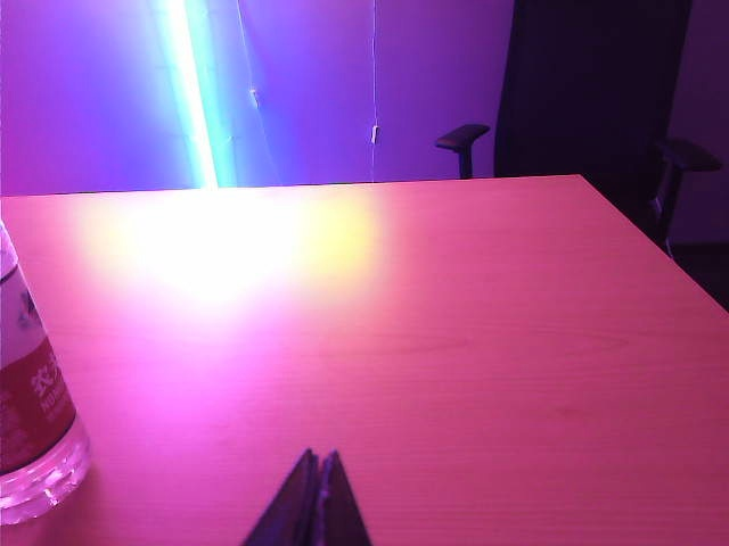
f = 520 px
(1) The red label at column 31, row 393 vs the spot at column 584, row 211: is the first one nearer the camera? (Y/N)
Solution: Y
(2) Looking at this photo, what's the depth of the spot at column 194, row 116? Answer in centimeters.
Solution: roughly 177 cm
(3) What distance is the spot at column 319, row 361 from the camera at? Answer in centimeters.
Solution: roughly 38 cm
